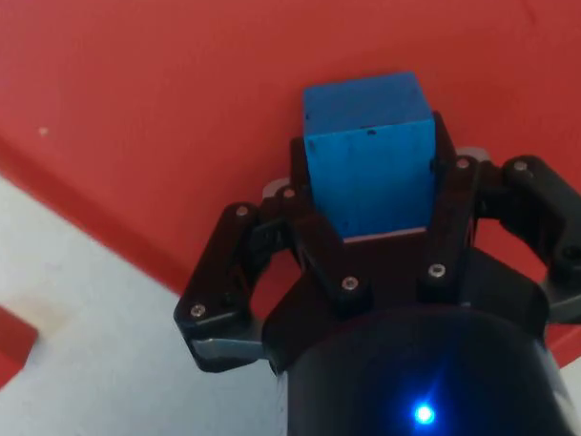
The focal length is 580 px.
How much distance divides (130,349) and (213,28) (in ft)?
0.67

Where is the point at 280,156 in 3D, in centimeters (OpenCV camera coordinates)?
(-0.5, -3.0, 28.9)

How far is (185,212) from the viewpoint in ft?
0.99

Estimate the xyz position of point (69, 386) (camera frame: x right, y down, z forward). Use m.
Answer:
(-0.140, 0.107, 0.369)

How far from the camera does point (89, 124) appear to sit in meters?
0.27

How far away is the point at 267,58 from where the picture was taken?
0.26 m

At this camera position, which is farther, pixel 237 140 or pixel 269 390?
pixel 269 390

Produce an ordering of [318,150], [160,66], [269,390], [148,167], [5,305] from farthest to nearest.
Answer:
1. [269,390]
2. [5,305]
3. [148,167]
4. [160,66]
5. [318,150]

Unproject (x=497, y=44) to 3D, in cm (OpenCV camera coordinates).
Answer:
(9.4, -7.9, 26.9)

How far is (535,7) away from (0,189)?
0.26 metres

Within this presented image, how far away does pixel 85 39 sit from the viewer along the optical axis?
0.833 feet

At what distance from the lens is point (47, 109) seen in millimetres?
268

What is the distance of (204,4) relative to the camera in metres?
0.25

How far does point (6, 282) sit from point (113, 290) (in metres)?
0.06

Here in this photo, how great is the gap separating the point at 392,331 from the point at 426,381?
0.01 meters

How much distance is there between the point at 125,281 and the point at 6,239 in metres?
0.07

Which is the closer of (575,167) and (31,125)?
(31,125)

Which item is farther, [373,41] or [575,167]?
[575,167]

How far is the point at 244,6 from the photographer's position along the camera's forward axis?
252 mm

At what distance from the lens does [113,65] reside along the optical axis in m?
0.26

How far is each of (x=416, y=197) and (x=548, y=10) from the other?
114mm

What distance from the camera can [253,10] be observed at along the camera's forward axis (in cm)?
25.3

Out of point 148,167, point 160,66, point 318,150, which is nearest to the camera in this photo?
point 318,150
